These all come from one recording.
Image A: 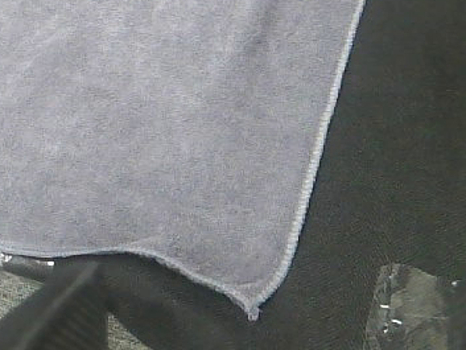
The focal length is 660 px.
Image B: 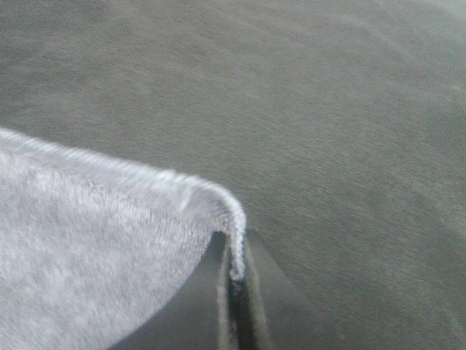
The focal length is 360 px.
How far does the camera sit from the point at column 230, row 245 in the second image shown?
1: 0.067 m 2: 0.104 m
2
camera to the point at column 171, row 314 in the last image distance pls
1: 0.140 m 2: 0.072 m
2
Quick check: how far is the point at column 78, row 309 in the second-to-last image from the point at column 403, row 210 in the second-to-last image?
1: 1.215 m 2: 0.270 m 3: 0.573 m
2
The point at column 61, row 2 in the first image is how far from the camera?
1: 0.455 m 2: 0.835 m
1
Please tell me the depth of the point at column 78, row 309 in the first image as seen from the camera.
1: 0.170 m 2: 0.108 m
2
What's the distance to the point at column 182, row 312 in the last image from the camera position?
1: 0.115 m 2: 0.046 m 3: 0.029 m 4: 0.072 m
4
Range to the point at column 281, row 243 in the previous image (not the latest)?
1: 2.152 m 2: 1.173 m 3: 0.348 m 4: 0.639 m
3
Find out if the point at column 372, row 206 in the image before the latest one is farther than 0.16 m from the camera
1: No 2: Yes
2
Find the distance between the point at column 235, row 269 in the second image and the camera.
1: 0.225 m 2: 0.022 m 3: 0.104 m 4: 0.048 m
3
